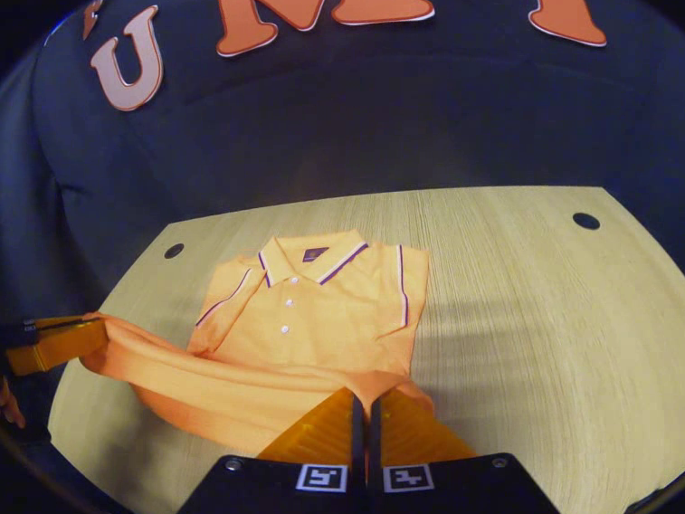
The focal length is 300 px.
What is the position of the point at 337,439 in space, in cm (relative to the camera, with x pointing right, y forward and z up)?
(-0.3, 9.1, -7.9)

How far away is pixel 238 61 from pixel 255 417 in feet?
1.820

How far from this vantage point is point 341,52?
341mm

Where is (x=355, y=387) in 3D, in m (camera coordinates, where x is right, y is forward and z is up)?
(0.006, 0.136, -0.076)

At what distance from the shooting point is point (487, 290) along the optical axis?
316mm

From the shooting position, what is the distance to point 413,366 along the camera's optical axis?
26.0cm

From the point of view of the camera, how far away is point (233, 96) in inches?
16.63

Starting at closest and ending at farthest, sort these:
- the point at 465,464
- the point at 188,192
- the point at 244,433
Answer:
1. the point at 465,464
2. the point at 244,433
3. the point at 188,192

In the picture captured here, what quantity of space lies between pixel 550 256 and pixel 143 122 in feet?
2.706

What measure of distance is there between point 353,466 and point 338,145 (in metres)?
0.520

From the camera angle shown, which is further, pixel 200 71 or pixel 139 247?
pixel 139 247

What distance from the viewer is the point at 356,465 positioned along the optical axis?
0.239ft

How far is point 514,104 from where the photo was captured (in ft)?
1.163

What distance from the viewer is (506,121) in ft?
1.267

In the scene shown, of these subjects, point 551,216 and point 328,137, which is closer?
point 551,216

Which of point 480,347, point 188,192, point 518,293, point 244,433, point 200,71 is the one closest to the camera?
point 244,433

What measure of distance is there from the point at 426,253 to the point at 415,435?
0.319m

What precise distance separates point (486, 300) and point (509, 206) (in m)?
0.251

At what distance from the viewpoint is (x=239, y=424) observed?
0.635 ft

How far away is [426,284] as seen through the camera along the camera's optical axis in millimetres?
342

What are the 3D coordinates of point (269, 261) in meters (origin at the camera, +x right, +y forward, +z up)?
(-0.114, 0.441, -0.008)

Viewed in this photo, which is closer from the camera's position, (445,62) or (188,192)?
(445,62)

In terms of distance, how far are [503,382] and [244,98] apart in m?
0.597
